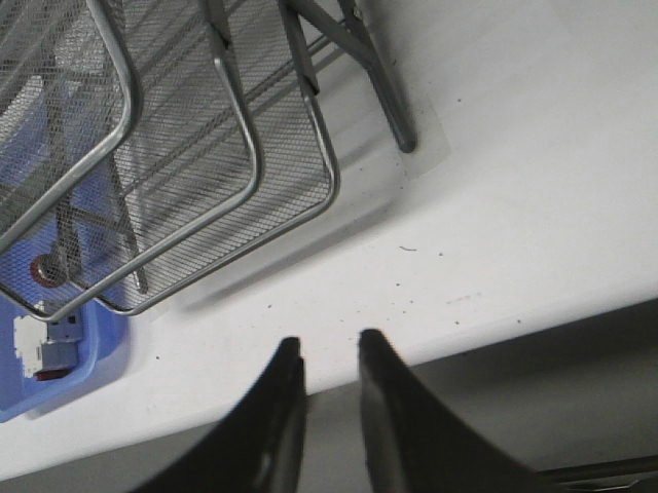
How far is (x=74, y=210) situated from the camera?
415 mm

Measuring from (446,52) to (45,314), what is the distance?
0.310 metres

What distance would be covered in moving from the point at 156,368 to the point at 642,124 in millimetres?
388

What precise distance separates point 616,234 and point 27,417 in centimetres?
60.3

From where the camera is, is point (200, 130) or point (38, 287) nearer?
point (38, 287)

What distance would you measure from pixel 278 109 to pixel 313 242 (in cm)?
10.1

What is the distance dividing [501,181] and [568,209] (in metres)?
0.036

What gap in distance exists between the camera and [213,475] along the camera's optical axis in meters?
0.063

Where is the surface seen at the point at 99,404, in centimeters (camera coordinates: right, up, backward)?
(-21.3, -15.9, -48.0)

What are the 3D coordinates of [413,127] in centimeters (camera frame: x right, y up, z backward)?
(5.2, 6.3, -29.8)

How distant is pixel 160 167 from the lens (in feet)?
1.462

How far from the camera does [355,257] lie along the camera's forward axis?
0.316 metres

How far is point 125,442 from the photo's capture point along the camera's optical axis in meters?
0.449

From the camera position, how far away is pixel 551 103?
0.825 ft

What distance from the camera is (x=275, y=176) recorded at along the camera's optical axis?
356mm

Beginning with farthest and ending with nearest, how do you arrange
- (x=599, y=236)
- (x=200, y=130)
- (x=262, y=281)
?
1. (x=200, y=130)
2. (x=262, y=281)
3. (x=599, y=236)

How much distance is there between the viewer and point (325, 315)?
327 mm

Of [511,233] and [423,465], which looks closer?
[423,465]

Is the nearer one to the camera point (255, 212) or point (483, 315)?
point (483, 315)

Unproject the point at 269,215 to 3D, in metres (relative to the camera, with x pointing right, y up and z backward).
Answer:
(-0.036, 0.013, -0.326)

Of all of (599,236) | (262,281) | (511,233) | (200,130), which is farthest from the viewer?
(200,130)

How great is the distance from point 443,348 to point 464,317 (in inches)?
0.86

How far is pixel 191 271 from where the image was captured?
14.00 inches
